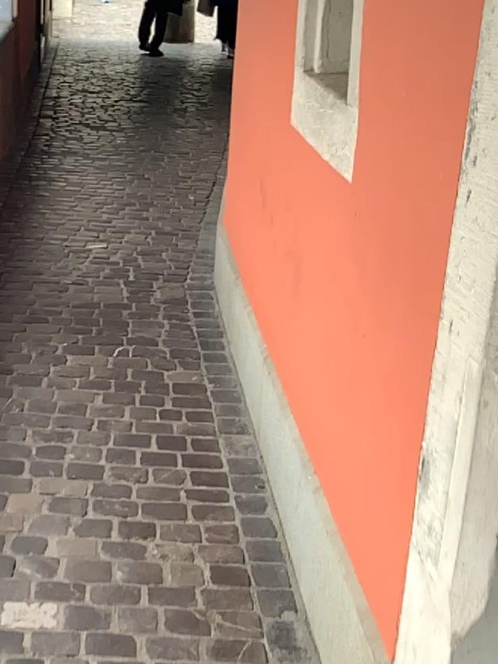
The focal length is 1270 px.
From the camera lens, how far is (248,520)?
2875 millimetres

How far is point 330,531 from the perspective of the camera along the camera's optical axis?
233 centimetres

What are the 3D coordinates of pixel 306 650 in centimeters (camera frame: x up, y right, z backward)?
(-58, 10, -230)

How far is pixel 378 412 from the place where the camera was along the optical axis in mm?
2188

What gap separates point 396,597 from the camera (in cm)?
209

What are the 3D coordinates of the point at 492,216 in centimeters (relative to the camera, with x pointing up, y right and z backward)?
(14, 29, -153)

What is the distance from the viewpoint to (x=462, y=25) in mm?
1779

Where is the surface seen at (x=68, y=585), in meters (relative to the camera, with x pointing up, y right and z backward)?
(-0.52, -0.37, -2.55)

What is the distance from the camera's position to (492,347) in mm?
1553

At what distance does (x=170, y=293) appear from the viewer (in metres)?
4.52

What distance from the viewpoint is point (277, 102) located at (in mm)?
3530

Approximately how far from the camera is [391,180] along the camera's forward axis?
2.13m
